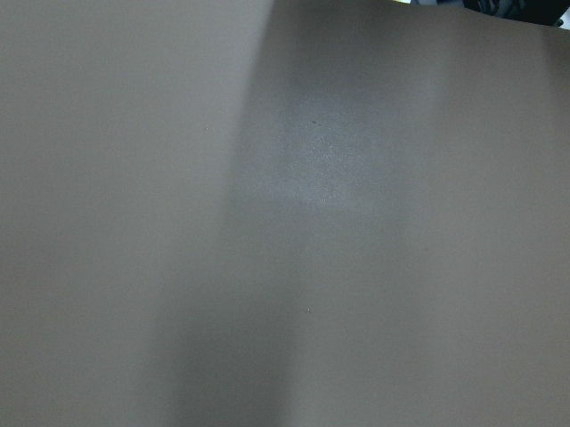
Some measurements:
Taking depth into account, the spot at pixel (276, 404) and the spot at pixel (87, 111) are 33 centimeters apart.
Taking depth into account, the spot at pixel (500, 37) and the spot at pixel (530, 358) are 32 centimeters apart.
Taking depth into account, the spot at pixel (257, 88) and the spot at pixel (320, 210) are 14 centimeters apart.
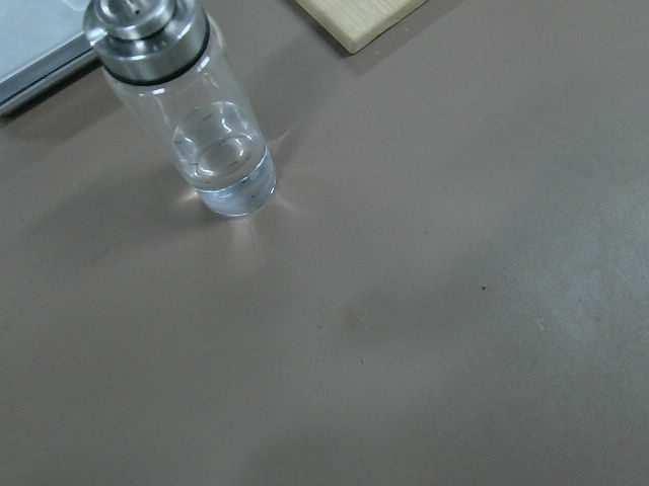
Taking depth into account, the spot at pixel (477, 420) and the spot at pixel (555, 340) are 7 centimeters apart.
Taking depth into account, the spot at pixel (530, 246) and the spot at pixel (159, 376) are 27 centimeters apart.
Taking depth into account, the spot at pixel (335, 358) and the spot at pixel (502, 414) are 11 centimeters apart.
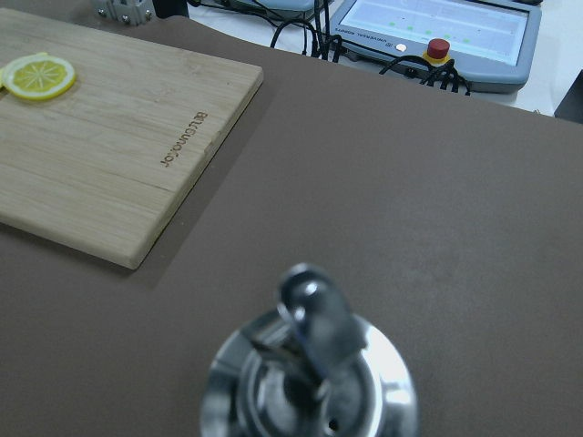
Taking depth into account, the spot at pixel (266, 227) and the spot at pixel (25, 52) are 33 centimeters apart.
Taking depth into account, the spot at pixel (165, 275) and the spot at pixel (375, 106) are 25 centimeters apart.
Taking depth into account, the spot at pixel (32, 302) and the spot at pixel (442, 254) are 29 centimeters apart.
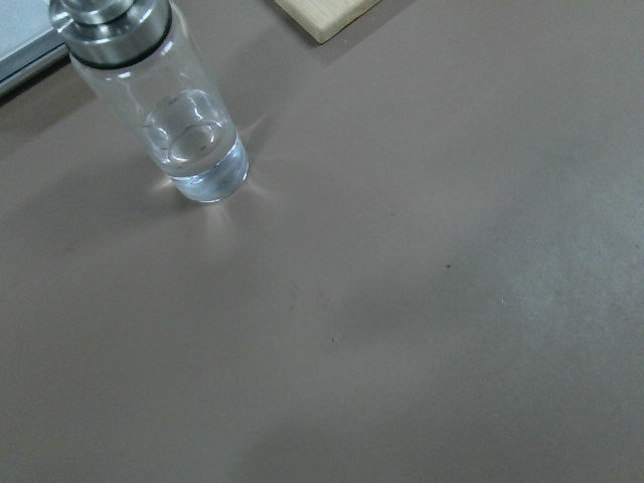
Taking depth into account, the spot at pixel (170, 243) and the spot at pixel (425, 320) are 19 centimeters apart.
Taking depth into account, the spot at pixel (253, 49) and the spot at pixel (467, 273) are 25 centimeters apart.
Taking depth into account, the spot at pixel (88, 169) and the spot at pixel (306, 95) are 18 centimeters apart.
